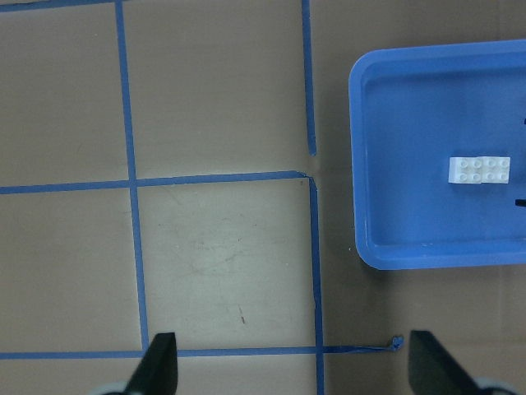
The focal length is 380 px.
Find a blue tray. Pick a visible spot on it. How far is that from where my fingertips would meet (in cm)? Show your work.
Where the fingertips would meet: at (294, 335), depth: about 16.0 cm
Blue tray: at (428, 104), depth: about 48.3 cm
Ahead = object depth - fingertip depth = 48.3 - 16.0 = 32.3 cm
Right of the fingertips: about 19.4 cm
Down from the fingertips: about -17.5 cm
Total distance = sqrt(ahead^2 + right^2 + down^2) = sqrt(32.3^2 + 19.4^2 + (-17.5)^2) = 41.5 cm
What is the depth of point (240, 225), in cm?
51.5
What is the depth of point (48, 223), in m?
0.531
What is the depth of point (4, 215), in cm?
53.3
